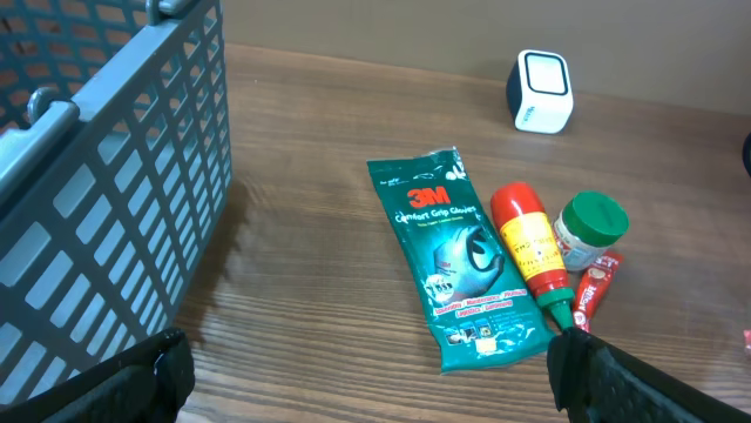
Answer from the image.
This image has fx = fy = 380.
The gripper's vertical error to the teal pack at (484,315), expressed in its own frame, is 7.9 inches down.
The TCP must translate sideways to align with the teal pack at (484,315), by 4.4 inches right.
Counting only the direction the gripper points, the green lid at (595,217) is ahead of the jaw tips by 12.2 inches.
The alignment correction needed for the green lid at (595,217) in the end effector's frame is 9.6 inches right and 4.7 inches down.
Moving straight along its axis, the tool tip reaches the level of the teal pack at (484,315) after 9.5 inches.
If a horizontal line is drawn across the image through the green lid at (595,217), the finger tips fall below it.
